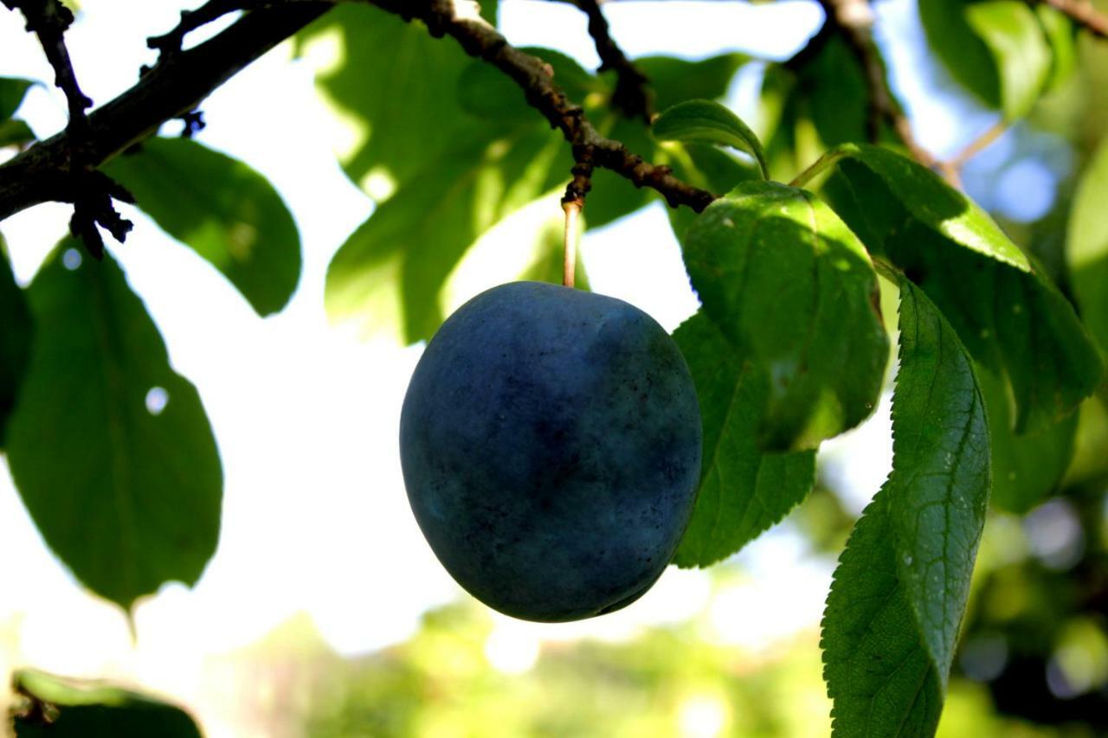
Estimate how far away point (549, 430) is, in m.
0.231
